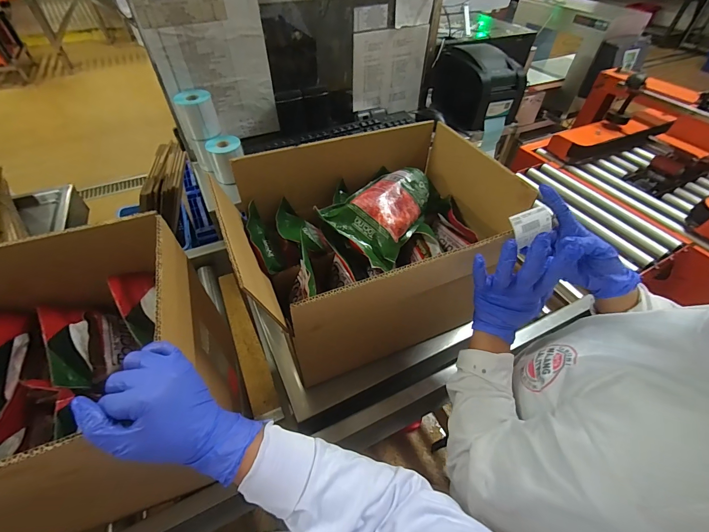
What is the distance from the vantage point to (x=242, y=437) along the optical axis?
30.4 centimetres

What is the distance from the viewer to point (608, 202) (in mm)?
1021

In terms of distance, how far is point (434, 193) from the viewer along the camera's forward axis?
26.04 inches

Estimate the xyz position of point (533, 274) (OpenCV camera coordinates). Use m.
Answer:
(0.208, 0.010, 0.378)

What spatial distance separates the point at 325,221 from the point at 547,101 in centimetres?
214.6

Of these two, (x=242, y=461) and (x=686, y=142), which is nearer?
(x=242, y=461)

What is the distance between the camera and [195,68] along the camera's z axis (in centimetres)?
65.5

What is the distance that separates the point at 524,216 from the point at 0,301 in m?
0.713

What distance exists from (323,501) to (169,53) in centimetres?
76.7

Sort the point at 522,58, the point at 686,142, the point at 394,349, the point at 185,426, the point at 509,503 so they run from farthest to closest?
the point at 522,58
the point at 686,142
the point at 394,349
the point at 509,503
the point at 185,426

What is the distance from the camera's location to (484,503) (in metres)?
0.354

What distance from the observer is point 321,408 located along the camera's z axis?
2.065 feet

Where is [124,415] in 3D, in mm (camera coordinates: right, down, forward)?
(-182, 118, 259)

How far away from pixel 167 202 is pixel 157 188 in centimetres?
6.9

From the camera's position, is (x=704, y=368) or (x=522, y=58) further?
(x=522, y=58)

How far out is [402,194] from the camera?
59.9cm

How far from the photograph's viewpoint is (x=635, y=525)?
0.251m

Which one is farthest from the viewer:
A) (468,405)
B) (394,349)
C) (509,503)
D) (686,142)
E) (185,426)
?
(686,142)

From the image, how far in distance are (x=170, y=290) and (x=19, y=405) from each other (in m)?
0.218

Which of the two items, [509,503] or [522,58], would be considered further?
[522,58]

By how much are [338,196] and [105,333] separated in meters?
0.441

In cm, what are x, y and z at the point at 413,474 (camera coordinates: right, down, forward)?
(6.0, 21.5, 33.5)

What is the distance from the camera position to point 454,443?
0.417m
